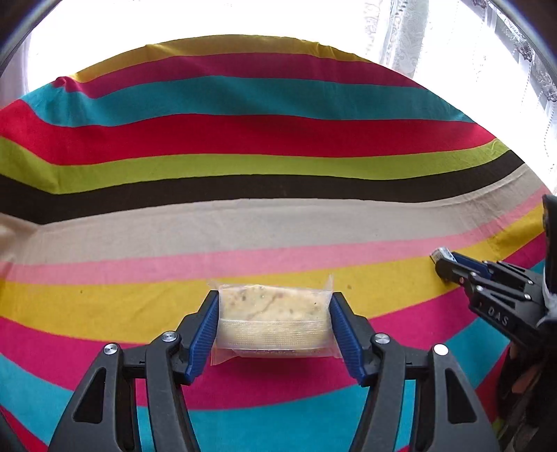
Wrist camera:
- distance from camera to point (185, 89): 22.5 centimeters.
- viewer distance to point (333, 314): 10.0 centimeters.
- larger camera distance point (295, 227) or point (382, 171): Point (382, 171).
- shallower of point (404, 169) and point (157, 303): Point (157, 303).
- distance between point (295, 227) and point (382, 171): 18.8 centimeters.
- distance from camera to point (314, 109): 26.9 centimeters.
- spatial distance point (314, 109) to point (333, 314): 28.4 centimeters.
